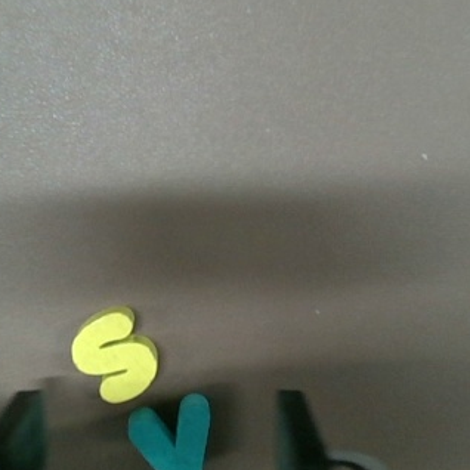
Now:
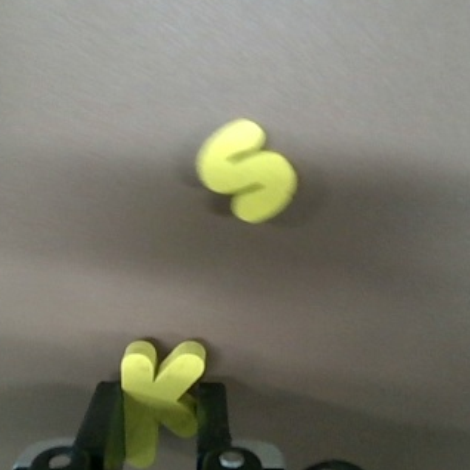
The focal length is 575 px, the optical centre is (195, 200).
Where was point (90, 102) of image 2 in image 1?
out of view
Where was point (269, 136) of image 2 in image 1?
[138, 314]
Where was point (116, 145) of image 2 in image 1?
[4, 363]
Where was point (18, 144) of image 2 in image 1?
out of view
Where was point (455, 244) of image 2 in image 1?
[325, 354]
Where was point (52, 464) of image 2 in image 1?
on the gripper
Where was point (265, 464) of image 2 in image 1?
on the gripper
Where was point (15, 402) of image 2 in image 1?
out of view
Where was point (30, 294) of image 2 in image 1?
out of view
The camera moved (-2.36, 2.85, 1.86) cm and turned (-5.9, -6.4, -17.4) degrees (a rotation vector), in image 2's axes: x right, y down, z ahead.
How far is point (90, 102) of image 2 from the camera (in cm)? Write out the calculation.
Same point in image 1: out of view, so can't triangulate
Depth ~ 15.1 cm
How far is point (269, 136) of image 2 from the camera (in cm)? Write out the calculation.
Same point in image 1: (138, 314)
Lens distortion: small
With the camera's turn undone = (138, 314) rotated by (5.9, 6.4, 17.4) degrees = (180, 242)
Shift in y = 242 - 136 = 106 px
Pixels from centre = 242 - 200 = 42 px
Depth = (focal length * move down - pixels from centre * move ahead) / shift = (575 * 2.85 - 42 * 1.86) / 106 = (1638.75 - 78.12) / 106 = 1560.63 / 106 = 14.7 cm
